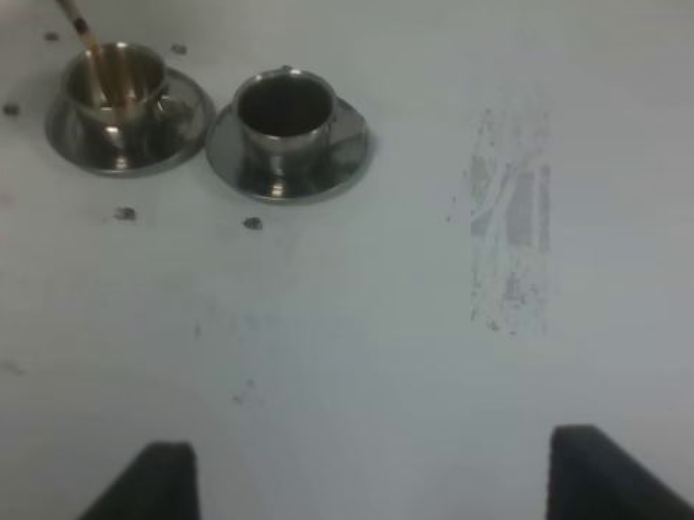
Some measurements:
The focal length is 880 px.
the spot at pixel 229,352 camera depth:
0.418 m
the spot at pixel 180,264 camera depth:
0.453 m
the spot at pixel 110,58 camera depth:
0.500 m
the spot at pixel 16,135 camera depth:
0.511 m
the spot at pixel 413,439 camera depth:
0.391 m
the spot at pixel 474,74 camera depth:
0.556 m
